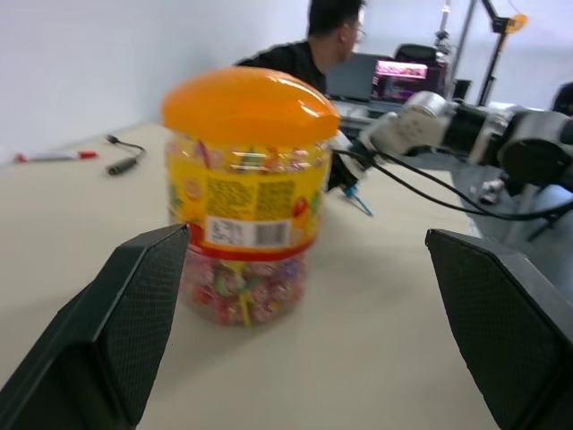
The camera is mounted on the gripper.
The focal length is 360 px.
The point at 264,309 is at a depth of 12 inches.
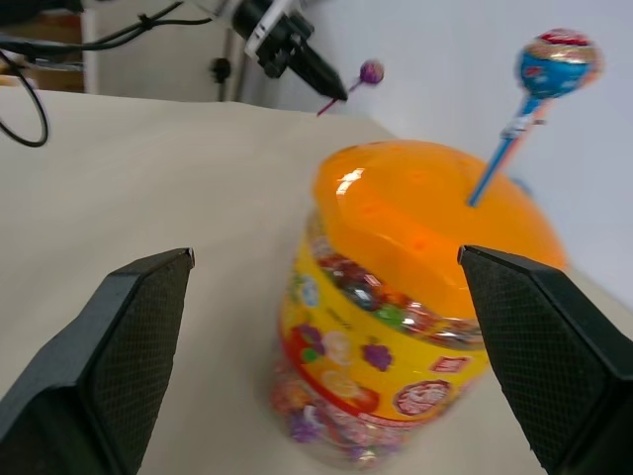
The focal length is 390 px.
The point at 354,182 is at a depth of 8 inches.
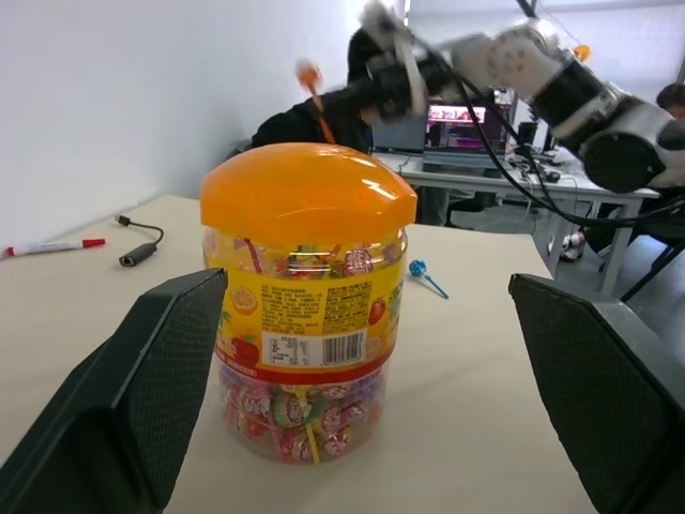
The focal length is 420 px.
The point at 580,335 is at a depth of 3 inches.
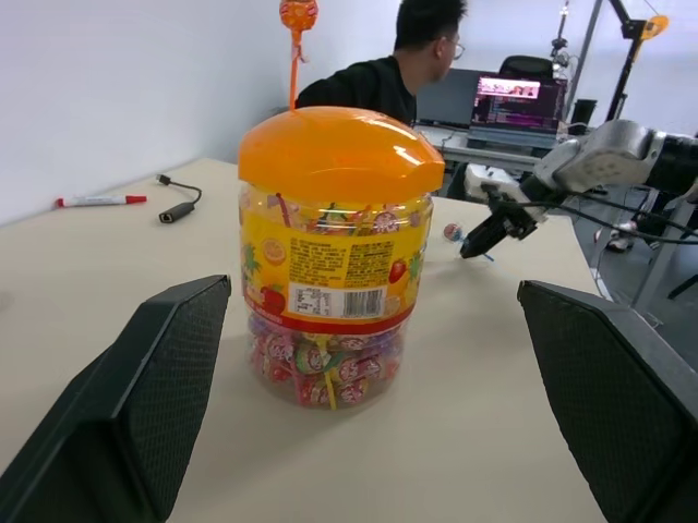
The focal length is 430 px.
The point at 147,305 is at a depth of 3 inches.
